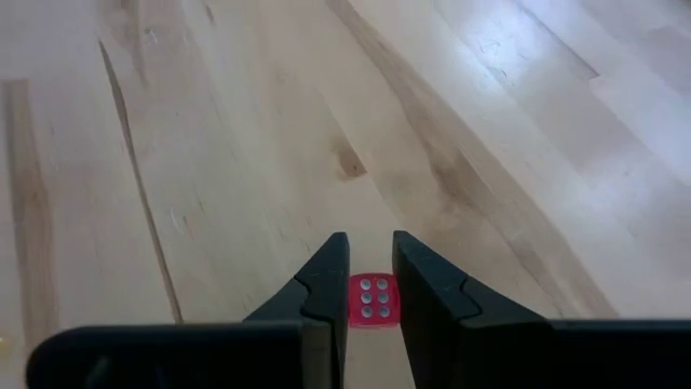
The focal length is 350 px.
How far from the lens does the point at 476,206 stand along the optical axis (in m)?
0.147

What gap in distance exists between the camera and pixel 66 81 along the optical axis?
16.1cm

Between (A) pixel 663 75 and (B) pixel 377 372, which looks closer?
(B) pixel 377 372

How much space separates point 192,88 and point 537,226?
0.540 feet

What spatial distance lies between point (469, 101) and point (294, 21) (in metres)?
0.102

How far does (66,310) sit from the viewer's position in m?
0.117

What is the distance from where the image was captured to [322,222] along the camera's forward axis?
0.139 meters

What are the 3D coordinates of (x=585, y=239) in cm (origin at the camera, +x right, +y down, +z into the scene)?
(10.0, 1.9, 14.4)

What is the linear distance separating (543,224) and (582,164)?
0.133ft

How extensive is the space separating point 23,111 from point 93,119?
0.099 ft

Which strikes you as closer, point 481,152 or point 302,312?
point 302,312

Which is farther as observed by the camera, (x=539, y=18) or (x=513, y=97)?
(x=539, y=18)

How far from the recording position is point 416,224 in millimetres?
141

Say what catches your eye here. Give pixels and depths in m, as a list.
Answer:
- tiny red die [374, 299]: 0.098 m

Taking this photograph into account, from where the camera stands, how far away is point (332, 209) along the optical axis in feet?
0.464

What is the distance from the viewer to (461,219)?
0.144 metres

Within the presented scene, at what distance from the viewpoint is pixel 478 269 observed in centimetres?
13.5

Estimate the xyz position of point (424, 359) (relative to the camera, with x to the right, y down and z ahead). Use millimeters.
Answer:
(18, 36, 76)
